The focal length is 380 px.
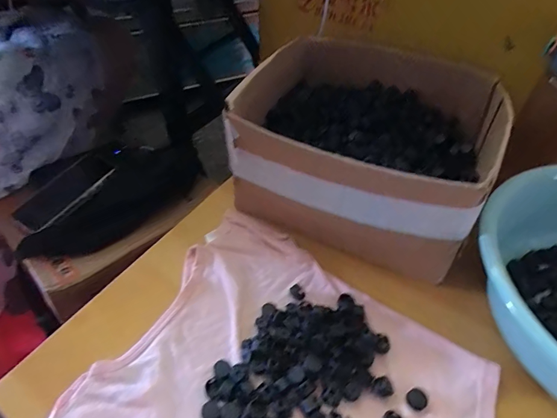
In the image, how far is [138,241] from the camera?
0.52 meters

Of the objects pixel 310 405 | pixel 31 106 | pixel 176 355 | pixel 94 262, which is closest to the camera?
pixel 310 405

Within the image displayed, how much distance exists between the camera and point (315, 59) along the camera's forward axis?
49.9 cm

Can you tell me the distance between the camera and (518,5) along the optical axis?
59.1cm

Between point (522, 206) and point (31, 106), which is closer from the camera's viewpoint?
point (522, 206)

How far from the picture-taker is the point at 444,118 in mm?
497

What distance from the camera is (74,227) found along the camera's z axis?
1.795 feet

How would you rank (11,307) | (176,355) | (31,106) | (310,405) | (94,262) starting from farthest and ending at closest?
(11,307)
(31,106)
(94,262)
(176,355)
(310,405)

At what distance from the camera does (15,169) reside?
0.60 metres

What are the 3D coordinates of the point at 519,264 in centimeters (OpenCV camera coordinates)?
(27.4, 6.3, 43.0)

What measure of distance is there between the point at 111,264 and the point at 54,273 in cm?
7.0

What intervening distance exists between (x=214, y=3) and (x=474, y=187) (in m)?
0.56

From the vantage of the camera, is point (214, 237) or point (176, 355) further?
point (214, 237)

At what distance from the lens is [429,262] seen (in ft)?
1.34

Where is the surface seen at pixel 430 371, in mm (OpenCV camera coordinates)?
(142, 152, 353)

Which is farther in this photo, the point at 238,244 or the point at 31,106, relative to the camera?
the point at 31,106

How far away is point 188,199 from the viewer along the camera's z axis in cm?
61.9

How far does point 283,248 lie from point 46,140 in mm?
453

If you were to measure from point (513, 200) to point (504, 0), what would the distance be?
1.265 ft

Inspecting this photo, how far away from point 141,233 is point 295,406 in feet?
1.06

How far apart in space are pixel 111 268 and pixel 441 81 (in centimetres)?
50.2

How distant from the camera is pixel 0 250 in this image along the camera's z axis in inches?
25.79

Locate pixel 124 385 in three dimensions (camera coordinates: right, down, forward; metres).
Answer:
(-0.139, 0.160, 0.342)
